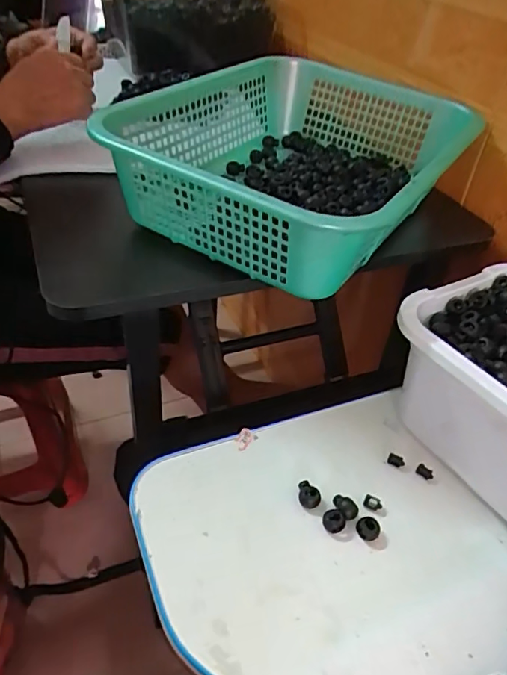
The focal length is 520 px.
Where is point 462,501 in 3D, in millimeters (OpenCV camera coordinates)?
(177, 139, 440)

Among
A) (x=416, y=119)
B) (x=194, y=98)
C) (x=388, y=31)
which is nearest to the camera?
(x=194, y=98)

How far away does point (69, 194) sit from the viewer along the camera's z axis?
64.5cm

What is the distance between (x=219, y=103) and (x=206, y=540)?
0.480 metres

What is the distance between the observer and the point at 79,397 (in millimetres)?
1308

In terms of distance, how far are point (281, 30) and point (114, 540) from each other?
1088mm

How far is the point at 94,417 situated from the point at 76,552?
12.63 inches

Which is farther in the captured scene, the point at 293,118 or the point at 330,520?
the point at 293,118

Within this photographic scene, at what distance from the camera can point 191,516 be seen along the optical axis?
413 mm

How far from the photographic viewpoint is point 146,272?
1.798 ft

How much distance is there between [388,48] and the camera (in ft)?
3.126

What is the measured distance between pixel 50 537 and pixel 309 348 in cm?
77.9

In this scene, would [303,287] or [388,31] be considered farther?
[388,31]

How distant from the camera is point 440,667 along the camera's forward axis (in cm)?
33.2

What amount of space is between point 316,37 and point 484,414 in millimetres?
738

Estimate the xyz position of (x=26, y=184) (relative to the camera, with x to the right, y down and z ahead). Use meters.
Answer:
(-0.276, -0.187, 0.632)

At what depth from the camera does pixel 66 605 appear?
96.2 centimetres

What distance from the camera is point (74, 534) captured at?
1167 mm

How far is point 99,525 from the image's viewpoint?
1180 millimetres

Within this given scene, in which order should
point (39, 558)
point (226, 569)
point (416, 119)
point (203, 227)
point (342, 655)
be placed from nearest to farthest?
point (342, 655) → point (226, 569) → point (203, 227) → point (416, 119) → point (39, 558)

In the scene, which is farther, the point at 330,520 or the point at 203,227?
the point at 203,227

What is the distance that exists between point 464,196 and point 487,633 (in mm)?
494

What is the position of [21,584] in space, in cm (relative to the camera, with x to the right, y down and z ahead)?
(-43.4, 46.2, 97.2)
